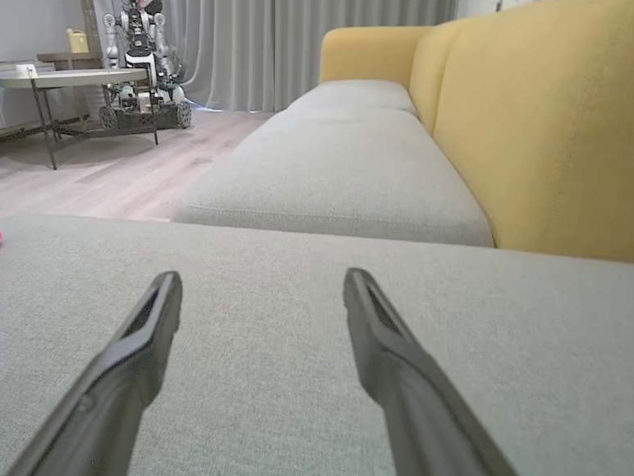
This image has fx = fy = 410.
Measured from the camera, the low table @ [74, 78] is 179.6 centimeters away.
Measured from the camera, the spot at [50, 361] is 28.4 centimeters away.
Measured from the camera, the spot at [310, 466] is 23.6 centimeters away.
